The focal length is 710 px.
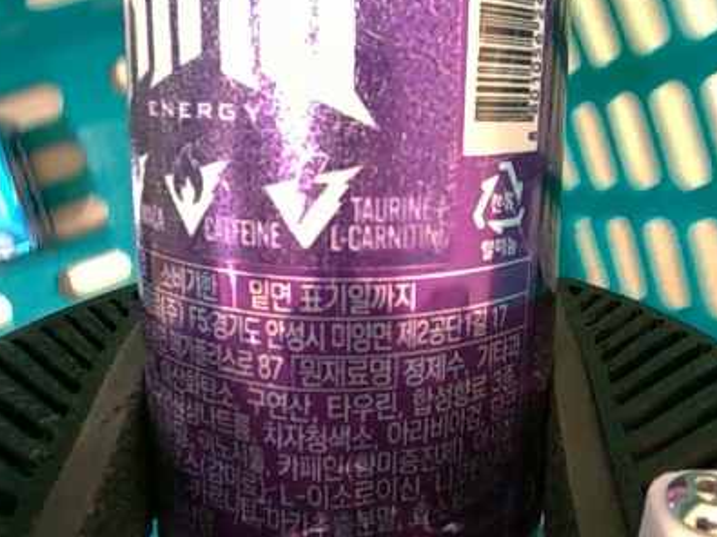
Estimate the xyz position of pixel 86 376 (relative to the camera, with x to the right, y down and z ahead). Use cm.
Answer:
(-3.6, 1.4, 9.6)

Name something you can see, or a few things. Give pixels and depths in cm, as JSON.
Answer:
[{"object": "purple metal can", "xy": [343, 213], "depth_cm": 7.7}]

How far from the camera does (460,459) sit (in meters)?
0.087

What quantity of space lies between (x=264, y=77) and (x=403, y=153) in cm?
1.7

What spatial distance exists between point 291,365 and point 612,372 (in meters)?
0.044

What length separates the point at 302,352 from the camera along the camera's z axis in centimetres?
8.1

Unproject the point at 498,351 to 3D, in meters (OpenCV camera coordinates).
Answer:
(0.017, 0.010, 0.087)

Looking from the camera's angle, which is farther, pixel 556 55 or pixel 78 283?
pixel 78 283

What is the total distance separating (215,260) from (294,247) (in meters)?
0.010

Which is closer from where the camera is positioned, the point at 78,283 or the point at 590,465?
the point at 590,465

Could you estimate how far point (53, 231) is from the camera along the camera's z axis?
8.60 inches

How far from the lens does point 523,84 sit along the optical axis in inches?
3.18

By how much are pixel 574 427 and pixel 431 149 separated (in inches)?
1.50

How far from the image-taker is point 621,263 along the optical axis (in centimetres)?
20.3

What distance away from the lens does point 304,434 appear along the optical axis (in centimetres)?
8.3

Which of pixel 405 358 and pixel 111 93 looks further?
pixel 111 93

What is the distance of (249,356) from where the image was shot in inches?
3.25

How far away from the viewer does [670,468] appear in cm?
7.7
